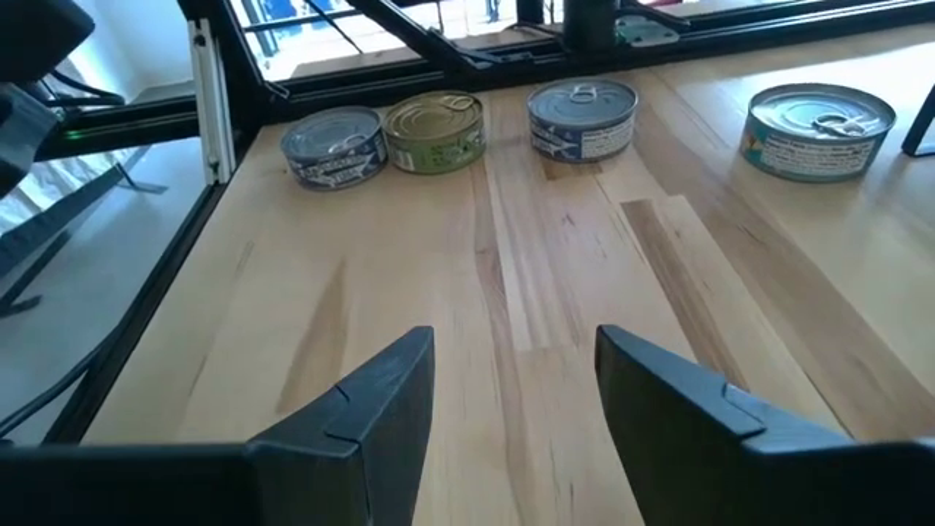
In image coordinates, is the end effector's position left of the tin seen at [433, 124]? no
Does 20cm of forward motion overshoot the tin seen at [433, 124], in terms of where the gripper's fingertips end up? no
Along the camera's axes, how far is it from the blue albacore tuna can seen at [332, 145] to the tin seen at [433, 124] in each of left/right, up/down and forward/back? Report lengths in cm. Use signs: + is right and up and forward. +8.0, +1.8, +0.7
